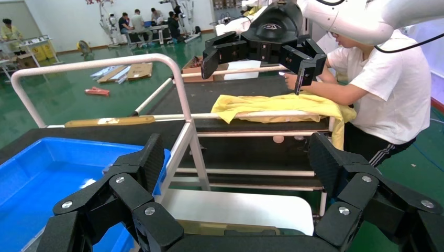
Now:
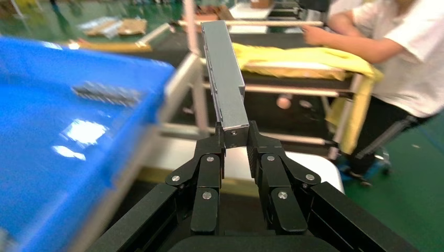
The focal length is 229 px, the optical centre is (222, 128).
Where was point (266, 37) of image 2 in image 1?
[257, 81]
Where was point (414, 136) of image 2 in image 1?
[411, 155]
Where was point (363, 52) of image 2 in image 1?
[334, 96]
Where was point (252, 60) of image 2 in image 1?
[241, 112]
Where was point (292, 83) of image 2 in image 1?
[278, 127]
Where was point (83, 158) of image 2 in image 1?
hidden
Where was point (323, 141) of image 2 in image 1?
[315, 174]
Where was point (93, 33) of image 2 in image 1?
[105, 80]
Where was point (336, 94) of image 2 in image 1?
[316, 133]
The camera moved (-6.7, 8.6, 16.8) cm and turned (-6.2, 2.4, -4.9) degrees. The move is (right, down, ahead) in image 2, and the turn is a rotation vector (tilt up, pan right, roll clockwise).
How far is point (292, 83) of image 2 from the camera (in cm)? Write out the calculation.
In image 1: (278, 127)
Lens distortion: small
Corrected for the turn = (278, 127) rotated by (6.2, -2.4, 4.9) degrees = (269, 107)
Shift in y = 107 - 83 = 24 px
Pixels from centre = 107 - 128 = -21 px
Depth = (focal length * move down - pixels from centre * move ahead) / shift = (229 * 8.6 - (-21) * 16.8) / 24 = (1969.4 - (-352.8)) / 24 = 2322.2 / 24 = 96.8 cm
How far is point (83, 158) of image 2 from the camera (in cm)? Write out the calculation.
In image 1: hidden, so can't triangulate
Depth ≈ 29.5 cm
